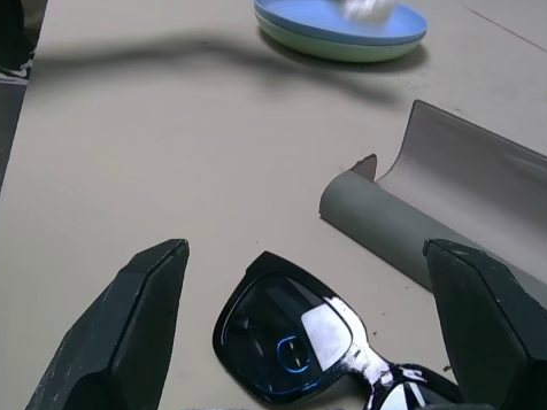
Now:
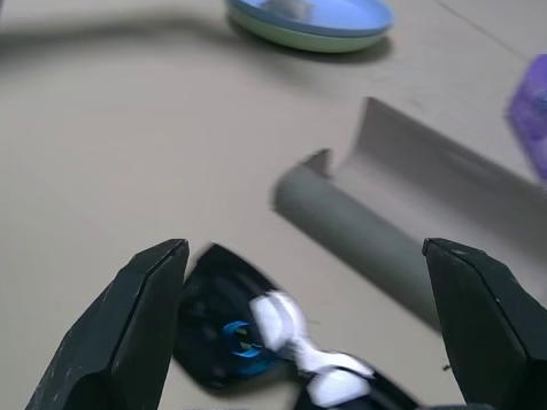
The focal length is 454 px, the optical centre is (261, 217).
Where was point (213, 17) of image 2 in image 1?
[246, 34]
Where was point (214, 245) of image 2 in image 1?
[265, 253]
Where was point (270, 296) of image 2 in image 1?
[326, 305]
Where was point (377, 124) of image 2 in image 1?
[425, 128]
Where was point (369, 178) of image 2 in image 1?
[416, 184]
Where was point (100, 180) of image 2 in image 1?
[144, 192]
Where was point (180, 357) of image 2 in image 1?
[237, 372]
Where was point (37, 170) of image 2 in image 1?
[82, 184]
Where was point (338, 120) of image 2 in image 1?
[379, 127]
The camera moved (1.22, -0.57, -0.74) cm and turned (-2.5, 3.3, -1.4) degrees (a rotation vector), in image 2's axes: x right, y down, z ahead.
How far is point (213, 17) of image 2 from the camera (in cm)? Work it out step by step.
In image 1: (246, 34)
Lens distortion: small
With the camera's turn undone = (246, 34) rotated by (2.5, -3.3, 1.4) degrees = (224, 9)
Parallax in x = 224 - 213 = 11 px
Pixels from centre = 224 - 261 = -37 px
Depth = (focal length * move right - pixels from centre * move ahead) / parallax = (454 * 1.22 - (-37) * (-0.74)) / 11 = (553.88 - 27.38) / 11 = 526.5 / 11 = 47.9 cm
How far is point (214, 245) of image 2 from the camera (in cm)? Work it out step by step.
In image 1: (265, 253)
Lens distortion: small
With the camera's turn undone = (265, 253) rotated by (2.5, -3.3, 1.4) degrees = (238, 233)
Parallax in x = 238 - 214 = 24 px
Pixels from centre = 238 - 261 = -23 px
Depth = (focal length * move right - pixels from centre * move ahead) / parallax = (454 * 1.22 - (-23) * (-0.74)) / 24 = (553.88 - 17.02) / 24 = 536.86 / 24 = 22.4 cm
